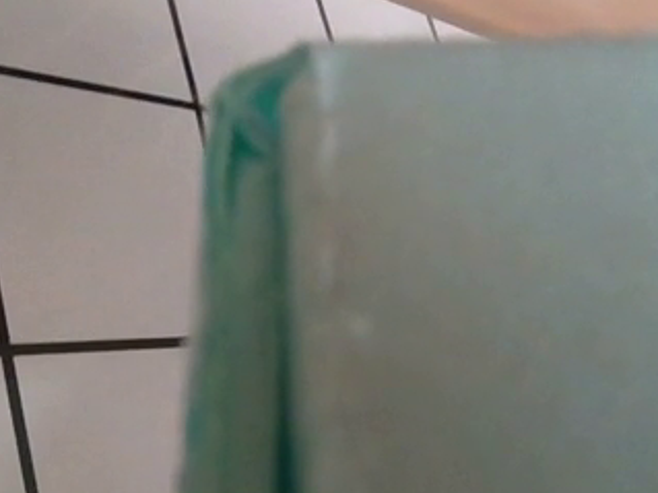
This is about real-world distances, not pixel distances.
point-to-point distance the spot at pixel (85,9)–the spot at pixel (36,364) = 0.15 metres
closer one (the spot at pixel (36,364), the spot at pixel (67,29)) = The spot at pixel (36,364)
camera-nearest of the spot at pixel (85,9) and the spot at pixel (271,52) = The spot at pixel (85,9)
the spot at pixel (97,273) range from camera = 0.27 metres
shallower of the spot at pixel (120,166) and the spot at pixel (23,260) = The spot at pixel (23,260)
